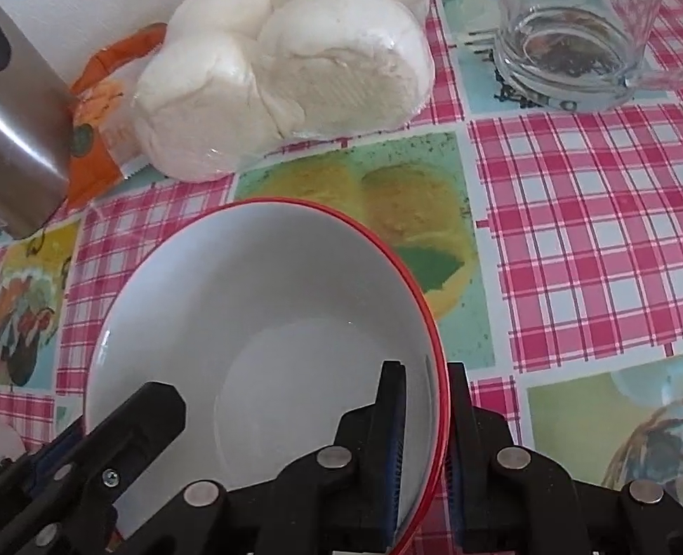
What's the distance to the surface at (241, 258) from the camera position? -> 5.8 inches
How far is it from the surface at (606, 523) over to the surface at (279, 183)? -> 7.6 inches
Camera-to-surface at (551, 488) range? -> 2.6 inches
What's the camera depth reading for the surface at (373, 503)? -> 2.8 inches
Could you tell me how far apart the surface at (241, 258) and the surface at (373, 503) really are? -> 3.9 inches
